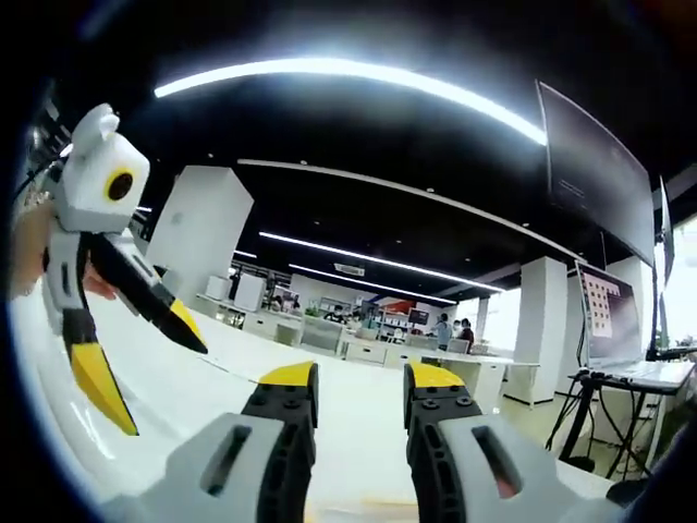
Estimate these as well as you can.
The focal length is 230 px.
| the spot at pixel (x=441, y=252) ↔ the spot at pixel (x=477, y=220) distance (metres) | 1.21 |
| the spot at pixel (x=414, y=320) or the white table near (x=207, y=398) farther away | spot at pixel (x=414, y=320) |
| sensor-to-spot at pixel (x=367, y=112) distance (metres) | 1.86 |
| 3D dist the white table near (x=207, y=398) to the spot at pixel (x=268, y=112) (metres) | 2.63 |
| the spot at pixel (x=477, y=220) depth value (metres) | 3.09 |
